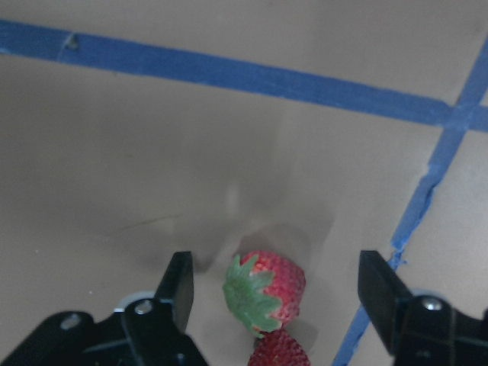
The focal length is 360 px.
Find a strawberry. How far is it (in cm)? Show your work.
Position in the image: (264, 284)
Edge pixels: (253, 332), (272, 252)
Span in pixels = √((272 − 253)² + (332 − 252)²) = 82 px
Real span ≈ 3.1 cm
Depth = focal length × real span / span in pixels = 360 × 3.1 / 82 = 13.6 cm
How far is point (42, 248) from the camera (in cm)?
14.1
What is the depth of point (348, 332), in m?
0.185
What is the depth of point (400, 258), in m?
0.165
